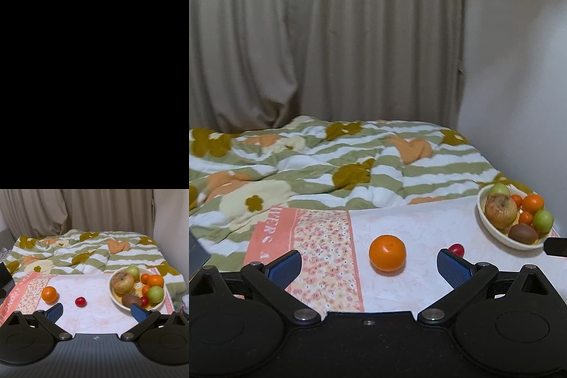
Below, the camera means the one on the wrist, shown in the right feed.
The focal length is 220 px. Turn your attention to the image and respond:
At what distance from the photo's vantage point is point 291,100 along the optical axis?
119.6 cm

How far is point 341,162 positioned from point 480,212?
26.05 inches

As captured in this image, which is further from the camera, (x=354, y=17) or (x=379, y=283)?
(x=354, y=17)

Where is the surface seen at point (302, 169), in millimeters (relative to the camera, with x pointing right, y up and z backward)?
(-309, 81, -856)

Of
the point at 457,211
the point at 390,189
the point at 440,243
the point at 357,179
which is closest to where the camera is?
the point at 440,243

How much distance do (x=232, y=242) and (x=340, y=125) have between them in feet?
2.97

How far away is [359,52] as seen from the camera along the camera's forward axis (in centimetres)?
117.8

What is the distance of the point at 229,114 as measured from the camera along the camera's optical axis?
3.496 ft

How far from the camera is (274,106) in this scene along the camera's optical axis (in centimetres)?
114.4

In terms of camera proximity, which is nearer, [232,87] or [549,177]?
[549,177]

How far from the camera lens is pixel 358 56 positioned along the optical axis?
1.20 metres

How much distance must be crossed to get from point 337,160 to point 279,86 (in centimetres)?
61.8

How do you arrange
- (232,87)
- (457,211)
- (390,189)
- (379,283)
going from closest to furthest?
(379,283) → (457,211) → (390,189) → (232,87)

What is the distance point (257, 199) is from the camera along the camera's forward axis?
0.68 m

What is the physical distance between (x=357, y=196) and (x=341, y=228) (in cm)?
30.0

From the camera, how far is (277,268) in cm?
10.3

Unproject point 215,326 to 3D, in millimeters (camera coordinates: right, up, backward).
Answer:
(-48, -40, -41)

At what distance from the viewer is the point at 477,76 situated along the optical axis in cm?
113.6

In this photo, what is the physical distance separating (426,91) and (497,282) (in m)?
1.58

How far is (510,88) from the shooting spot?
0.91 m

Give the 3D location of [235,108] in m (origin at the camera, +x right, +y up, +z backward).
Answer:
(-0.864, 0.514, -1.064)

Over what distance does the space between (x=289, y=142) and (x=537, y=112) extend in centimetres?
123.8

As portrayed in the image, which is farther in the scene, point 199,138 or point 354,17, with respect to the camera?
point 354,17
